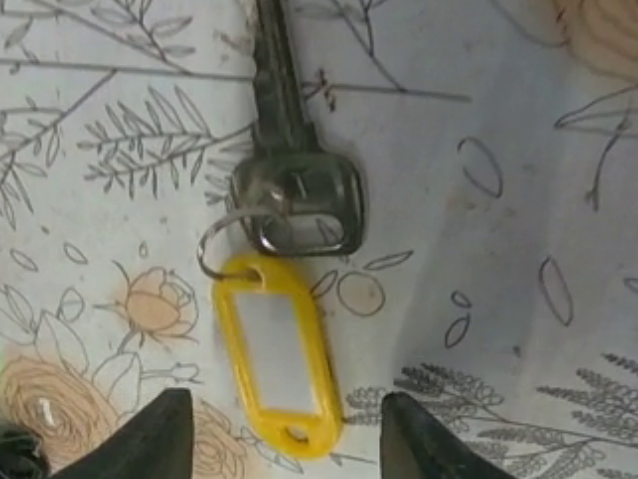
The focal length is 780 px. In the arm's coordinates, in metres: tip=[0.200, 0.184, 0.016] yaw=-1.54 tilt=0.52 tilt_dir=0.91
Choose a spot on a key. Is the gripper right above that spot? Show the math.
Key: pixel (289, 173)
Going straight down, the gripper lands at: (307, 377)
Offset right in the picture ≈ -0.004 m
Offset up in the picture ≈ 0.043 m
Picture right, in the arm's axes = (cos(yaw), sin(yaw)) = (cos(-1.54), sin(-1.54)) = (0.031, -1.000)
Picture up, in the arm's axes = (-sin(yaw), cos(yaw)) = (1.000, 0.031)
Move = offset right × picture right + offset up × picture up = -0.004 × (0.031, -1.000) + 0.043 × (1.000, 0.031) = (0.043, 0.005) m
Goal = tip + move = (0.200, 0.184) + (0.043, 0.005) = (0.243, 0.189) m
Distance to move = √(0.043² + 0.005²) = 0.043 m
Lined up (within 0.02 m)? 0.043 ≥ 0.02, so no
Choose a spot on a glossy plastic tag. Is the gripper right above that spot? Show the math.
Glossy plastic tag: pixel (267, 311)
Going straight down, the gripper lands at: (307, 377)
Offset right in the picture ≈ -0.010 m
Offset up in the picture ≈ 0.013 m
Picture right, in the arm's axes = (cos(yaw), sin(yaw)) = (cos(-1.54), sin(-1.54)) = (0.031, -1.000)
Picture up, in the arm's axes = (-sin(yaw), cos(yaw)) = (1.000, 0.031)
Move = offset right × picture right + offset up × picture up = -0.010 × (0.031, -1.000) + 0.013 × (1.000, 0.031) = (0.013, 0.010) m
Goal = tip + move = (0.200, 0.184) + (0.013, 0.010) = (0.213, 0.194) m
Distance to move = √(0.013² + 0.010²) = 0.016 m
Lined up (within 0.02 m)? 0.016 < 0.02, so yes
